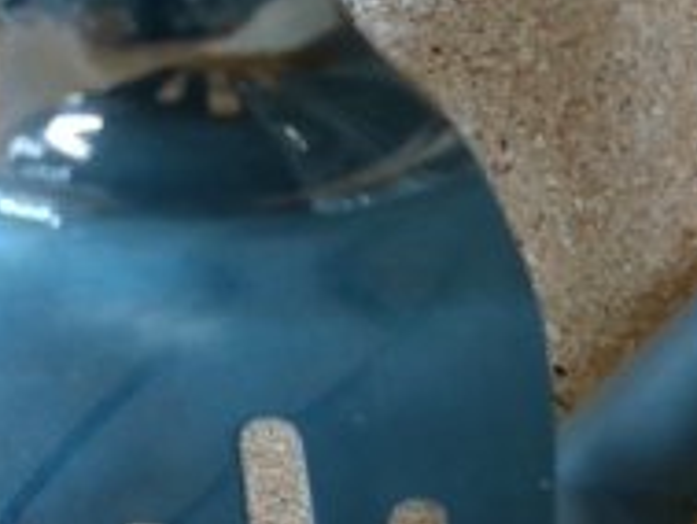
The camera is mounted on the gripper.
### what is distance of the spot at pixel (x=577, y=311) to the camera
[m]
It's roughly 0.166m from the lens.

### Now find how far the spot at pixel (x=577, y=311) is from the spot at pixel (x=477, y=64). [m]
Just about 0.039m.

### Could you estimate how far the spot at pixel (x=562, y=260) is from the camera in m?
About 0.164m from the camera.

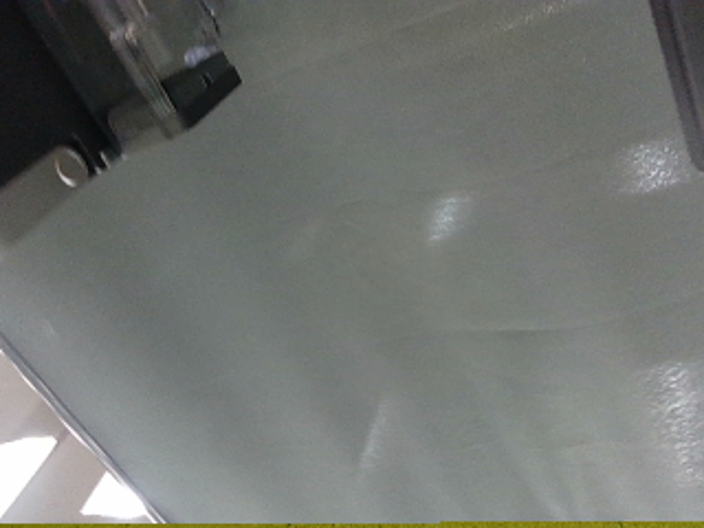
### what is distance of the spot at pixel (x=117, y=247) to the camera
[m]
It's roughly 0.843m from the lens.

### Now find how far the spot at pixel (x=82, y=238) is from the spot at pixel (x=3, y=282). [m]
Just about 0.224m.

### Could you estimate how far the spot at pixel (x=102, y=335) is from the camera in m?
About 0.968m from the camera.

